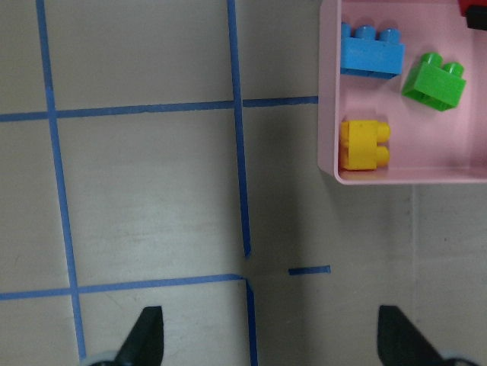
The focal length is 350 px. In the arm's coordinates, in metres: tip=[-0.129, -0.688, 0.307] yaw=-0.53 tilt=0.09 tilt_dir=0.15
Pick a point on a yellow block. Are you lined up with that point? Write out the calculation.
Yellow block: pixel (361, 152)
Going straight down, the gripper lands at: (239, 214)
Offset right in the image ≈ 0.155 m
Offset up in the image ≈ 0.080 m
Image right, in the arm's axes = (cos(yaw), sin(yaw)) = (cos(-0.53), sin(-0.53)) = (0.863, -0.506)
Image up, in the arm's axes = (-sin(yaw), cos(yaw)) = (0.506, 0.863)
Move = offset right × image right + offset up × image up = 0.155 × (0.863, -0.506) + 0.080 × (0.506, 0.863) = (0.174, -0.009) m
Goal = tip + move = (-0.129, -0.688) + (0.174, -0.009) = (0.045, -0.697) m
Distance to move = √(0.174² + (-0.009)²) = 0.174 m
Lined up (within 0.02 m)? 0.174 ≥ 0.02, so no
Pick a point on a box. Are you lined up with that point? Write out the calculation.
Box: pixel (437, 146)
Going straight down, the gripper lands at: (239, 214)
Offset right in the image ≈ 0.277 m
Offset up in the image ≈ 0.088 m
Image right, in the arm's axes = (cos(yaw), sin(yaw)) = (cos(-0.53), sin(-0.53)) = (0.863, -0.506)
Image up, in the arm's axes = (-sin(yaw), cos(yaw)) = (0.506, 0.863)
Move = offset right × image right + offset up × image up = 0.277 × (0.863, -0.506) + 0.088 × (0.506, 0.863) = (0.284, -0.064) m
Goal = tip + move = (-0.129, -0.688) + (0.284, -0.064) = (0.155, -0.752) m
Distance to move = √(0.284² + (-0.064)²) = 0.291 m
Lined up (within 0.02 m)? 0.291 ≥ 0.02, so no
